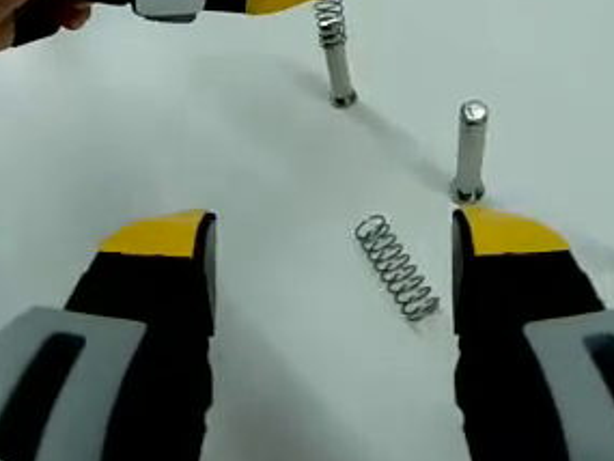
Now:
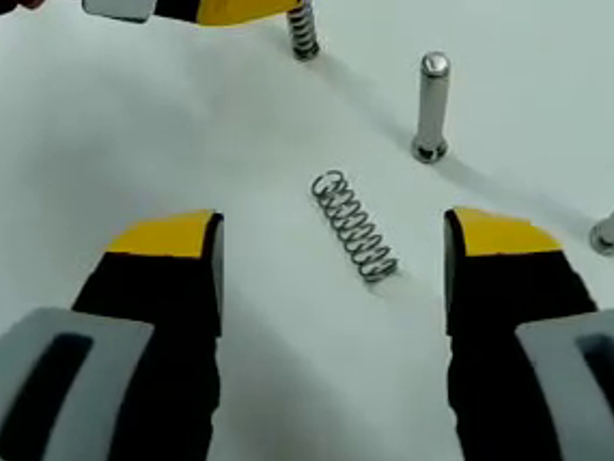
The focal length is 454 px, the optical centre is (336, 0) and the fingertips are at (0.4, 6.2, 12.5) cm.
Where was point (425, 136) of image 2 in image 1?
[464, 180]
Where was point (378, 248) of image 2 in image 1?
[420, 288]
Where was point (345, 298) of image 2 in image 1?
[387, 337]
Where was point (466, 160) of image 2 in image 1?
[502, 200]
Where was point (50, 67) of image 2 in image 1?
[85, 107]
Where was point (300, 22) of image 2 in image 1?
[339, 72]
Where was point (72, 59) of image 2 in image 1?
[106, 98]
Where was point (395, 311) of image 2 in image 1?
[434, 347]
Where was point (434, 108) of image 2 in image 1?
[472, 153]
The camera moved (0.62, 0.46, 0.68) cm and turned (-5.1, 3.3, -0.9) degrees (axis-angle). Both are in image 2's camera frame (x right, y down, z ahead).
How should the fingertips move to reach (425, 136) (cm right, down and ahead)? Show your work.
Same point in image 1: (464, 180)
Lens distortion: too large to triangulate
Estimated depth ~ 19.4 cm
Right of the camera ~ 4.0 cm
Down from the camera ~ 6.1 cm
From the fingertips = (right, down, depth) - fingertips = (4.0, 6.1, 19.4) - (0.4, 6.2, 12.5) = (3.6, -0.1, 6.9) cm
Is that point where the fingertips would close? no
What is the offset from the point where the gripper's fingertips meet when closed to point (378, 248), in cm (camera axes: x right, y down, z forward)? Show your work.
Same point in image 1: (420, 288)
Lens distortion: too large to triangulate
Estimated depth ~ 16.5 cm
Right of the camera ~ 1.7 cm
Down from the camera ~ 10.1 cm
From the fingertips = (right, down, depth) - fingertips = (1.7, 10.1, 16.5) - (0.4, 6.2, 12.5) = (1.3, 3.9, 4.0) cm
Is that point where the fingertips would close? no
